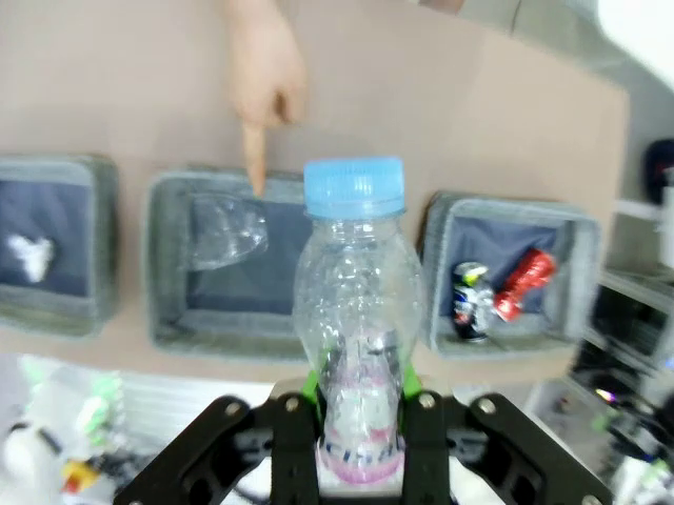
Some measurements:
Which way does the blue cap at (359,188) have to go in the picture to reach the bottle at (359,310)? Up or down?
Down
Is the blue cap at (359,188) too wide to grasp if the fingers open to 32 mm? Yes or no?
No
